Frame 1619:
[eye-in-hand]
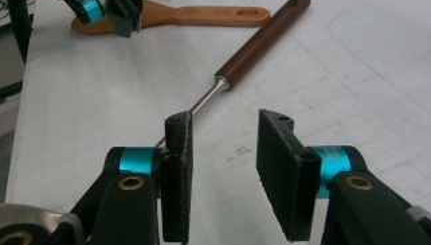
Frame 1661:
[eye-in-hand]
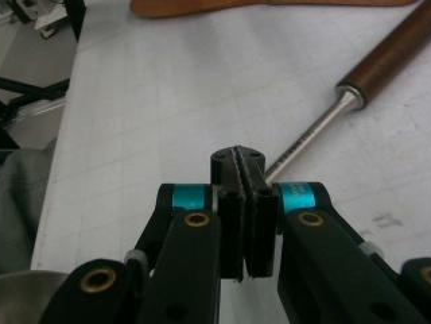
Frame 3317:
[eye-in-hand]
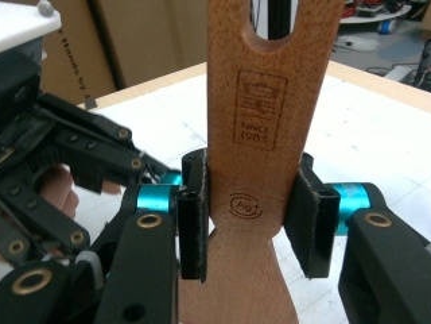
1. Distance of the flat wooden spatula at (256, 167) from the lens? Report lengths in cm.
8.6 centimetres
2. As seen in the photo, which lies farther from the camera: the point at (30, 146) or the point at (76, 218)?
the point at (76, 218)
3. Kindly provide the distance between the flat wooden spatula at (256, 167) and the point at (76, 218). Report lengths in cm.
26.8 centimetres
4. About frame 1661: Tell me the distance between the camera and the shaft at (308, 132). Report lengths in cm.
13.2 centimetres
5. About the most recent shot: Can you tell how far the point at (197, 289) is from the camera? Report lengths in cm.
12.1 centimetres
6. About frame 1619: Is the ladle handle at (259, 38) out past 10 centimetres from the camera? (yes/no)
yes
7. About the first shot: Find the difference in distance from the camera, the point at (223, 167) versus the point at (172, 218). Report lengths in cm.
10.0 centimetres
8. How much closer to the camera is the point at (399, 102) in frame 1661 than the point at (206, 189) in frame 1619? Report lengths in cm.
3.5 centimetres
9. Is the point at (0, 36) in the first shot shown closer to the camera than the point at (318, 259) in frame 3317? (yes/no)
no
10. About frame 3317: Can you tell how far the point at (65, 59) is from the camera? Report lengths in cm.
135.4 centimetres
